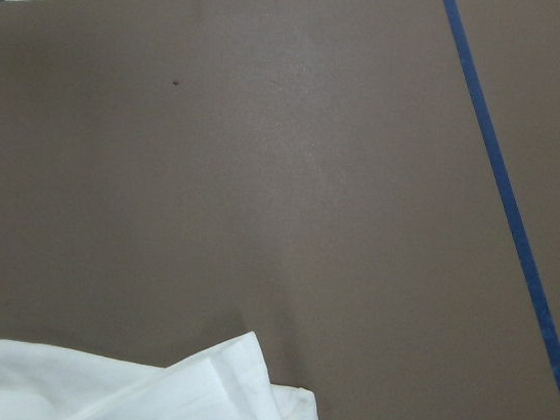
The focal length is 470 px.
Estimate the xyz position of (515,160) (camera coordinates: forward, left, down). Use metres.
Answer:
(0.335, -0.166, -0.035)

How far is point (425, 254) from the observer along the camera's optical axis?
1.011ft

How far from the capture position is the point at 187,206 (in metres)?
0.304

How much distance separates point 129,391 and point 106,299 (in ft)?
0.180

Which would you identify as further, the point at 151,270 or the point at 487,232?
the point at 487,232

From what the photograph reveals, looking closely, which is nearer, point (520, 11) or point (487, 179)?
point (487, 179)

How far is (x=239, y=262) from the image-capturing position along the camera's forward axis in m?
0.296

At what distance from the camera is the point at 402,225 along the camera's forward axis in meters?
0.313

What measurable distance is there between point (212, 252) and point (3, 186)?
13.9 cm

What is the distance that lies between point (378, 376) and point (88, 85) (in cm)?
26.9

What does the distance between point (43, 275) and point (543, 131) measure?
0.351 m

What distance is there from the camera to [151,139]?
0.316 metres

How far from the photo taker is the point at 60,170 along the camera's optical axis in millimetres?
304

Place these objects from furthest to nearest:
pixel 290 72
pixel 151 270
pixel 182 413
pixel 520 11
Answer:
pixel 520 11 → pixel 290 72 → pixel 151 270 → pixel 182 413

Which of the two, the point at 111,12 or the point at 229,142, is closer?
the point at 229,142

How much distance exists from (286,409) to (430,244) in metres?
0.138

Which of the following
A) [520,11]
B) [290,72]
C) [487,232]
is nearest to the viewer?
[487,232]

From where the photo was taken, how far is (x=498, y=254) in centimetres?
31.3

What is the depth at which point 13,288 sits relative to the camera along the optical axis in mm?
279

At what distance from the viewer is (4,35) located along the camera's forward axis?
0.331m

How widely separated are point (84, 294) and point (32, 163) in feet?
0.308

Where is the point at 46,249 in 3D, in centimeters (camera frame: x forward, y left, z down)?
(28.8, 14.3, 2.4)

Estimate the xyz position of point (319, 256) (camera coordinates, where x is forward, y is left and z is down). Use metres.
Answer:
(0.301, -0.025, 0.030)
